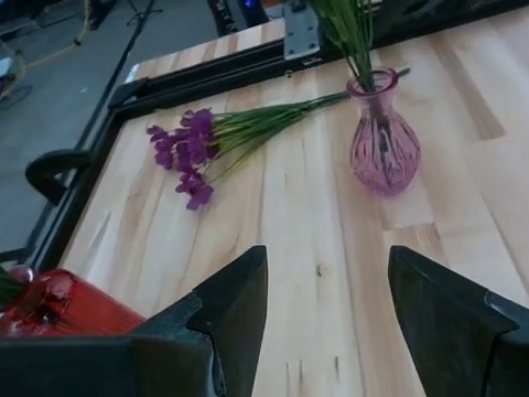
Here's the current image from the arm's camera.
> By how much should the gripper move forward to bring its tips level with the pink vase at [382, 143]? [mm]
187
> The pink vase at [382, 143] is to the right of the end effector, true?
Yes
